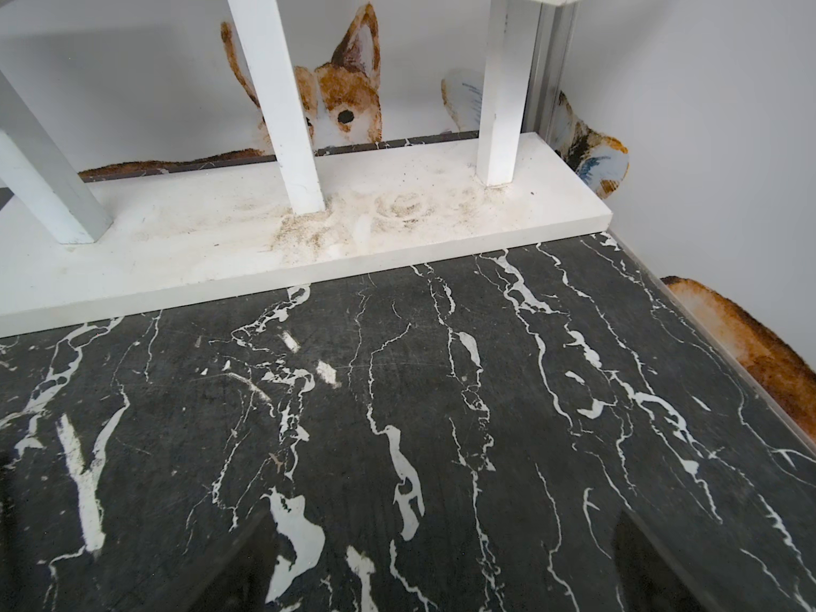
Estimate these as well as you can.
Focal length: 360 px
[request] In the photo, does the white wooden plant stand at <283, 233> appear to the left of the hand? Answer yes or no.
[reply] yes
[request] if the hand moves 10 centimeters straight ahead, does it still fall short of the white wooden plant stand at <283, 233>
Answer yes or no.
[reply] yes
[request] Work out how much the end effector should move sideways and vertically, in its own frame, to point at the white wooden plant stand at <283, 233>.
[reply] left 12.4 centimeters / up 2.6 centimeters
